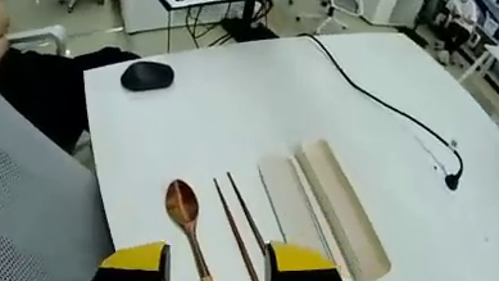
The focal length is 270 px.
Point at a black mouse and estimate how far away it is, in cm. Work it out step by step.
Position in the image: (144, 75)
Endpoints: (122, 76), (173, 76)
Size in pixels = 173 - 122 = 51 px
True size ~ 9.5 cm
Depth = focal length * true size / size in pixels = 270 * 9.5 / 51 = 50.3 cm
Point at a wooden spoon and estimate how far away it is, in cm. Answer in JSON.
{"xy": [181, 202], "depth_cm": 32.5}
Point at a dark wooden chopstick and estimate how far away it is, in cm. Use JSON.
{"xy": [246, 261], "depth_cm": 29.3}
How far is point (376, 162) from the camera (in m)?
0.413
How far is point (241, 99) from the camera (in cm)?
48.9
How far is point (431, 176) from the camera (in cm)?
39.6
